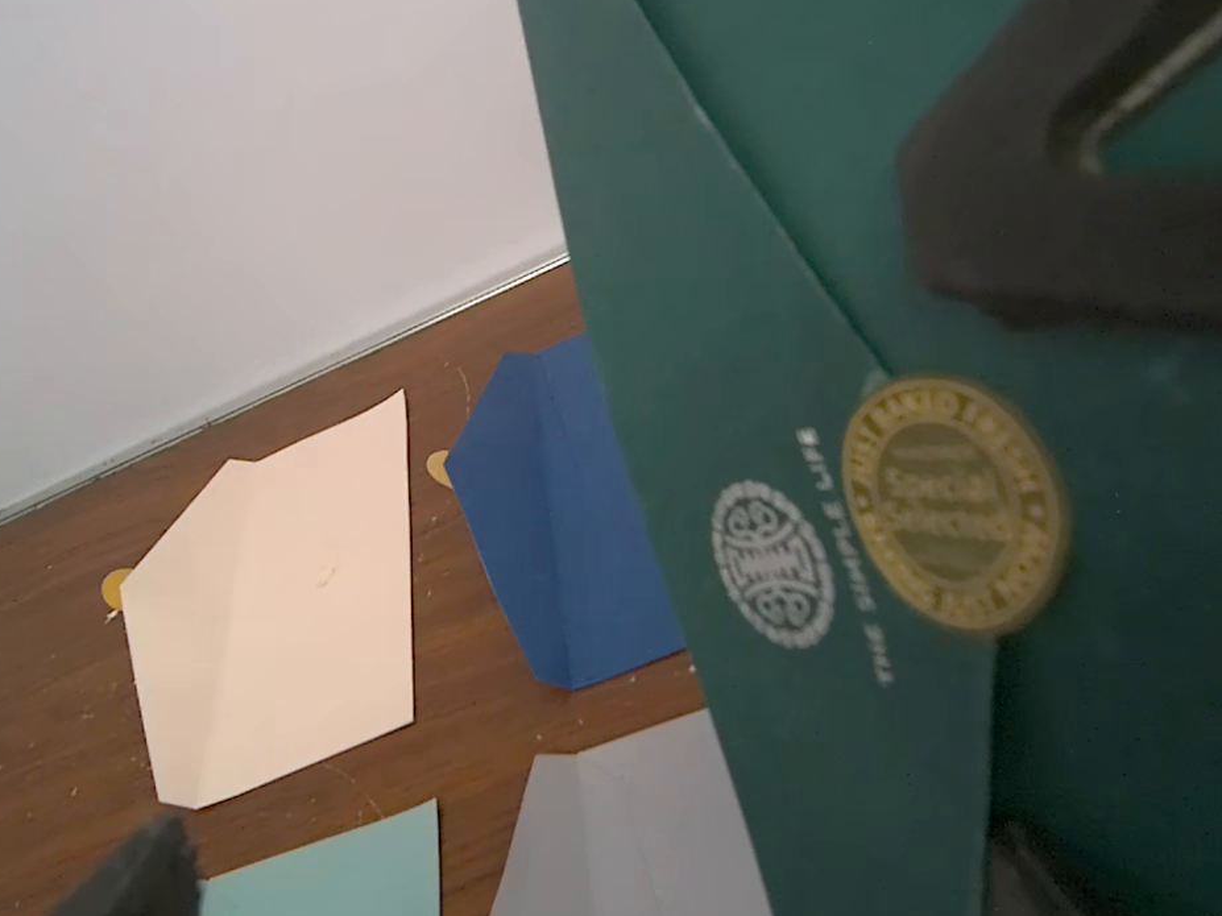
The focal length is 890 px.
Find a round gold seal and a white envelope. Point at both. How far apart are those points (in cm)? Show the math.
Round gold seal: pixel (953, 489), depth ~ 8.6 cm
White envelope: pixel (268, 600), depth ~ 47.3 cm
Gap in the image plane ~ 23.1 cm
Depth gap = 47.3 - 8.6 = 38.7 cm
Total distance = sqrt(gap in the image plane**2 + depth gap**2) = sqrt(23.1**2 + 38.7**2) = 45.1 cm
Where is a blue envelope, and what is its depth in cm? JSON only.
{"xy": [539, 479], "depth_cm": 45.4}
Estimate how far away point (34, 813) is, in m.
0.439
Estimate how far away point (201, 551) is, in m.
0.504
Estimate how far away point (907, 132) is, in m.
0.091
